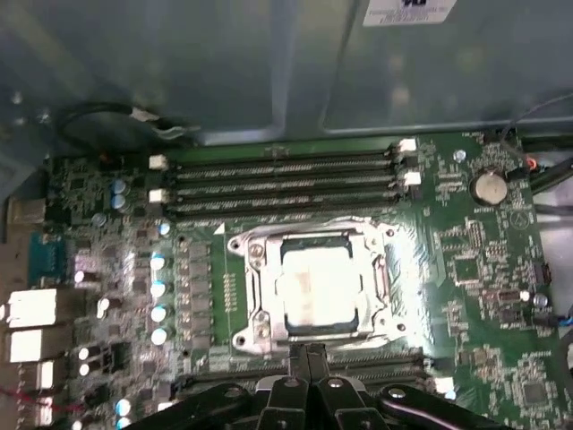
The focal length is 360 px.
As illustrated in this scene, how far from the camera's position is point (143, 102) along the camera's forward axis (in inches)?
6.90

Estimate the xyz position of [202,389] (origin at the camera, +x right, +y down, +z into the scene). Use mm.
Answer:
(-47, 96, 199)

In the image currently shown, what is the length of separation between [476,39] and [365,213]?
0.355 feet

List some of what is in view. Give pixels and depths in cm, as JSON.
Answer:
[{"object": "motherboard", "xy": [474, 269], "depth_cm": 21.8}, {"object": "cpu", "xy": [320, 291], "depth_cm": 20.5}]

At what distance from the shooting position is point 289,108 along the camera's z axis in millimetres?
191

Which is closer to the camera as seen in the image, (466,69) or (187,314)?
(466,69)

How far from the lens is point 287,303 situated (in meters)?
0.20

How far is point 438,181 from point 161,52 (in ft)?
0.58

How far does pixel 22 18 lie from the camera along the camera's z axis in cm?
11.5

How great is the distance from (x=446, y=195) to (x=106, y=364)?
8.87 inches

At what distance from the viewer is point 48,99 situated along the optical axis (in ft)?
0.53

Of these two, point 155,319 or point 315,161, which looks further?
point 315,161

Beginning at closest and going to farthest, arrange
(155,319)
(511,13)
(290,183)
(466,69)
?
1. (511,13)
2. (466,69)
3. (155,319)
4. (290,183)

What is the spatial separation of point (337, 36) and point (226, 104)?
0.07 metres

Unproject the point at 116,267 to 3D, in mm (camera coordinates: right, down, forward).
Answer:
(-101, 29, 212)

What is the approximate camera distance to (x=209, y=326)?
0.20 meters

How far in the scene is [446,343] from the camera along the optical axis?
21.0 cm

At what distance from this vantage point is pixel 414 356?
20.6 centimetres
